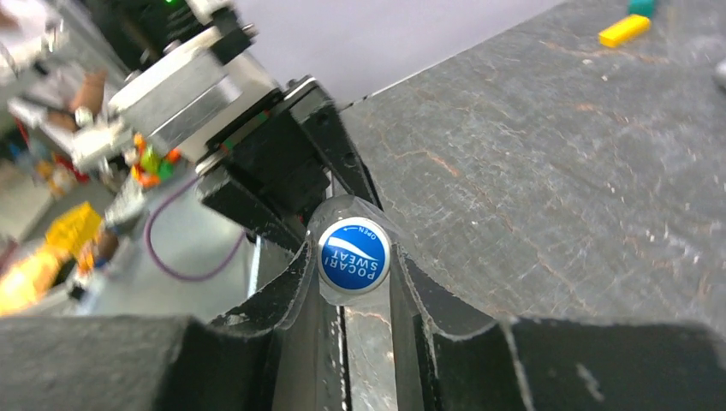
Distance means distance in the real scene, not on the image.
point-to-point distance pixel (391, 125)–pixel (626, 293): 392 millimeters
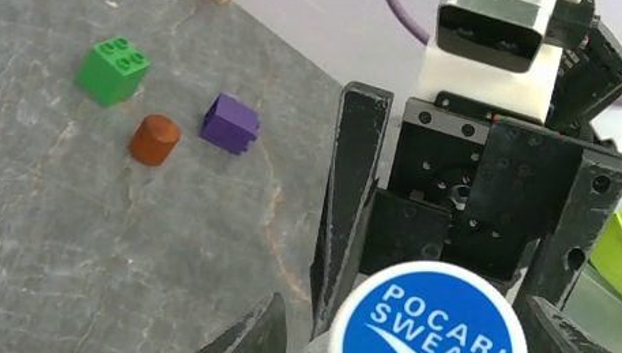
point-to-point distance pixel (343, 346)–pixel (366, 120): 153 millimeters
